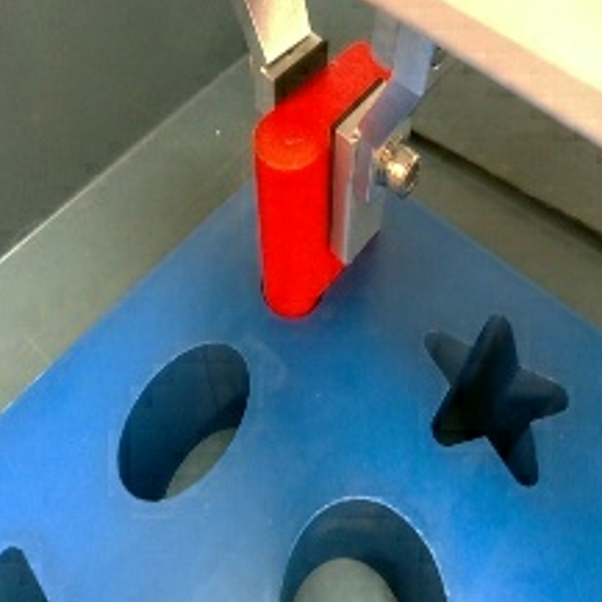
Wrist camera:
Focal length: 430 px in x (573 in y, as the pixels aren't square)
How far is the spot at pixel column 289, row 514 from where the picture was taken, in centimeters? 12.5 cm
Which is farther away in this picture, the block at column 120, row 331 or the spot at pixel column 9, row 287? the spot at pixel column 9, row 287
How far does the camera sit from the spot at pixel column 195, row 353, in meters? 0.154 m
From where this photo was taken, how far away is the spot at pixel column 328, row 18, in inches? 11.7 in
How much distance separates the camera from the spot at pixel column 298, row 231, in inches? 5.2 in
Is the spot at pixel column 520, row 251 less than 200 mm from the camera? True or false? false
